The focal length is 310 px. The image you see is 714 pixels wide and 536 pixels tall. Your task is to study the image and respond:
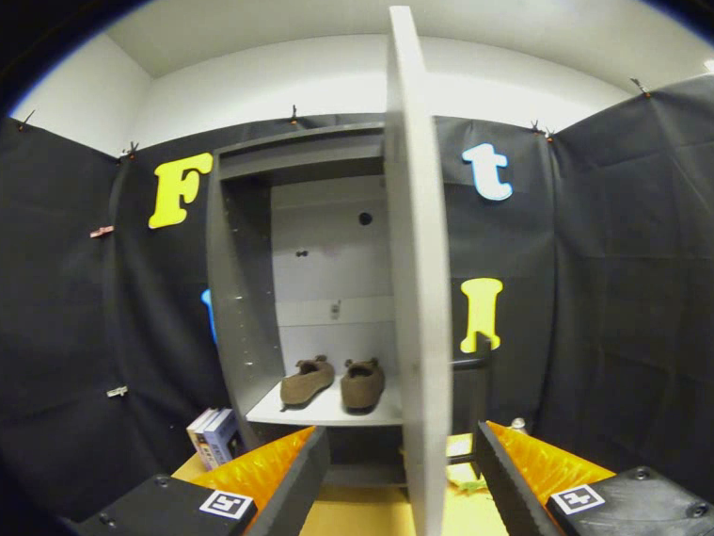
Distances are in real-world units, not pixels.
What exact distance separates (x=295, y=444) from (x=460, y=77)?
148.7 cm

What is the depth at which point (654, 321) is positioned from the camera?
559 mm

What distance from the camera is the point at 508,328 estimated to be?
1.00 meters

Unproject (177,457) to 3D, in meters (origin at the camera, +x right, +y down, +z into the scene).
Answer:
(-0.708, 0.745, 0.779)

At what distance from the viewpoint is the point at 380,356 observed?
2.607 feet

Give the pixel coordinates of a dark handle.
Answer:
(471, 364)

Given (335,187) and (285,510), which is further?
(335,187)

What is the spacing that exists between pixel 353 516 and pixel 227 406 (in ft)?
1.95

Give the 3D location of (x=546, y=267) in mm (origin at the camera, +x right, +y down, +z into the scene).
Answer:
(707, -22, 1010)

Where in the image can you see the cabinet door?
(419,310)

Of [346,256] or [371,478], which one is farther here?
[346,256]

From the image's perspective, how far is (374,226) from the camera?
805 mm

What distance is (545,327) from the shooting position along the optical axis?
1.00 metres

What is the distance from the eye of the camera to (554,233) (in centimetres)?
101.9

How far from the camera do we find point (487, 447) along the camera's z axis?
0.10 meters

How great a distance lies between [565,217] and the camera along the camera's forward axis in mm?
977

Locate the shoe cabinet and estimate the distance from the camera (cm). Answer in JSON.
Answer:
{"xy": [243, 282], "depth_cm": 64.6}

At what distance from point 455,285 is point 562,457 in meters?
0.96

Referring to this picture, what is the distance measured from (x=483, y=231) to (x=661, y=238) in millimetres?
614

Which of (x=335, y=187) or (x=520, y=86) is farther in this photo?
(x=520, y=86)
